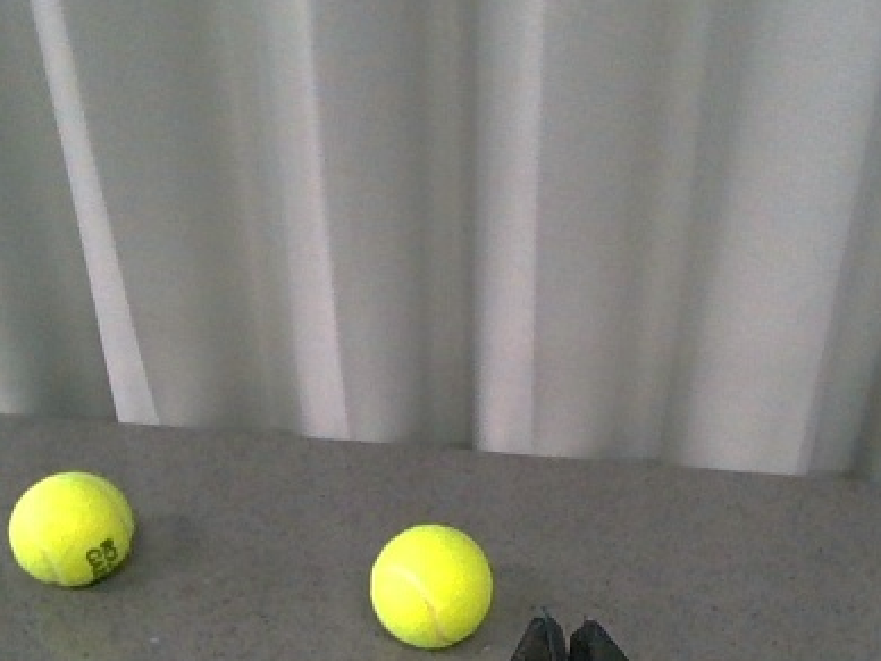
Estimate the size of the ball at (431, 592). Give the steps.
True size ≈ 6.7 cm
Endpoints: (431, 525), (431, 648)
Size in the image = 648 - 525 = 123 px
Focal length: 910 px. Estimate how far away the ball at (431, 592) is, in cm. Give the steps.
Depth = focal length × true size / size in the image = 910 × 6.7 / 123 = 49.6 cm
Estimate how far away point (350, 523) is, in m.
0.63
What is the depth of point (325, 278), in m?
0.65
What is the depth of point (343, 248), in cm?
63.6
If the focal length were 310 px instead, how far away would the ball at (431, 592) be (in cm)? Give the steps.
Depth = focal length × true size / size in the image = 310 × 6.7 / 123 = 16.9 cm
